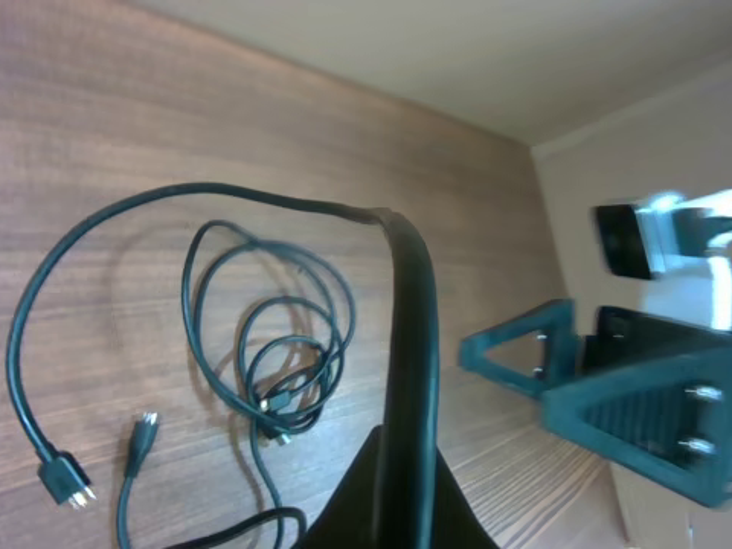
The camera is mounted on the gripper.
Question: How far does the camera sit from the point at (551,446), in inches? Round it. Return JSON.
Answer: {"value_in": 30}

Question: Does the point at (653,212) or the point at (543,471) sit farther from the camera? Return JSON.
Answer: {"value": "point at (543,471)"}

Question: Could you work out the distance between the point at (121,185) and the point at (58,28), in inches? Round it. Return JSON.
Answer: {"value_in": 5}

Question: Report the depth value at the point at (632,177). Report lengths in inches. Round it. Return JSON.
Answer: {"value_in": 34}

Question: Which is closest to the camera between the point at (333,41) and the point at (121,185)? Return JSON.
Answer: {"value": "point at (121,185)"}

